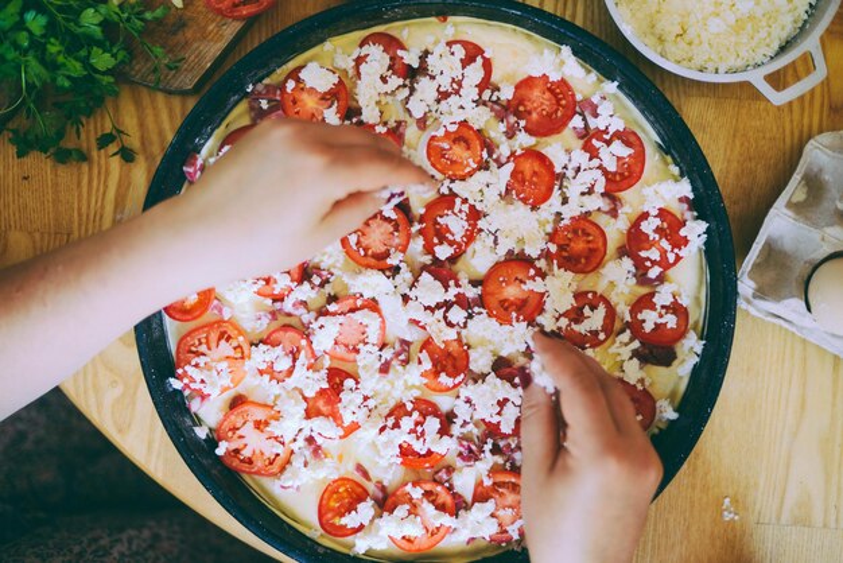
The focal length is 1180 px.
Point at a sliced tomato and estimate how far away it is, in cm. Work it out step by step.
Location: (252, 441)
Opposite edges: (234, 407), (272, 476)
Size in the image = √((272 − 234)² + (476 − 407)²) = 79 px
True size ≈ 4.9 cm
Depth = focal length × true size / size in the image = 1180 × 4.9 / 79 = 73.2 cm
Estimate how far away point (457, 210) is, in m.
0.731
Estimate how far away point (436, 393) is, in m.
0.745
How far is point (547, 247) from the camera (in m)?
0.737
